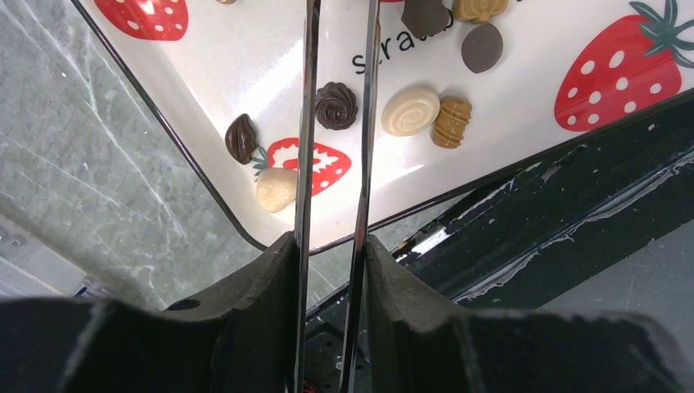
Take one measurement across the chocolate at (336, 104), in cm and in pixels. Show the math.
Real size: about 2.8 cm
Edges: (335, 129), (338, 83)
Size in the image = sqrt((338 - 335)^2 + (129 - 83)^2) = 46 px
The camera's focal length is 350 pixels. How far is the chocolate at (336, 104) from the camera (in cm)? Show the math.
Distance = focal length * real size / size in the image = 350 * 2.8 / 46 = 21.3 cm
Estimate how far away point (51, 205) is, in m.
0.267
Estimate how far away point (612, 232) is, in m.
0.264
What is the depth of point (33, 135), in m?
0.243
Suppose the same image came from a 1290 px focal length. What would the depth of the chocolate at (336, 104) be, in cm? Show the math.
Distance = focal length * real size / size in the image = 1290 * 2.8 / 46 = 78.5 cm
